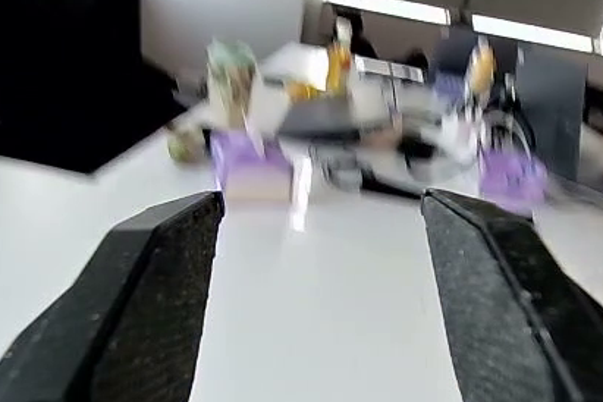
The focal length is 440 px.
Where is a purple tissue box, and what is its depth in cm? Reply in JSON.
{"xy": [248, 175], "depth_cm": 58.0}
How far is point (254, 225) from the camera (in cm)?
54.6
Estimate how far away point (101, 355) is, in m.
0.05
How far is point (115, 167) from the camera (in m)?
0.61
